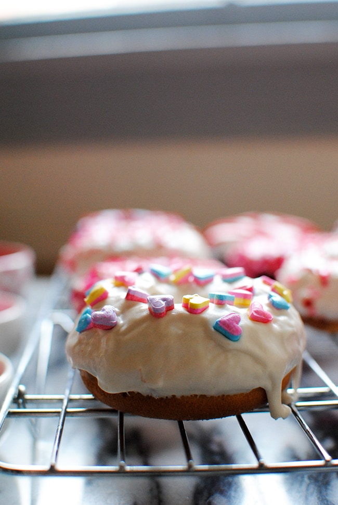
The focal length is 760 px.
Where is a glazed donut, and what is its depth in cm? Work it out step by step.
Position in the image: (190, 350)
Edges: (65, 348), (302, 350)
Span in pixels = √((302 − 65)² + (350 − 348)²) = 237 px
True span ≈ 8.6 cm
Distance from the camera = focal length × true span / span in pixels = 760 × 8.6 / 237 = 27.6 cm
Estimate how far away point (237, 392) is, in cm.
27.0
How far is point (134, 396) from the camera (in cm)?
27.5
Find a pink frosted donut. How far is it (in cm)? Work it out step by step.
Position in the image: (153, 276)
Edges: (72, 282), (242, 273)
Span in pixels = √((242 − 72)² + (282 − 273)²) = 170 px
True span ≈ 7.3 cm
Distance from the camera = focal length × true span / span in pixels = 760 × 7.3 / 170 = 32.6 cm
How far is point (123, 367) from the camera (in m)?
0.269
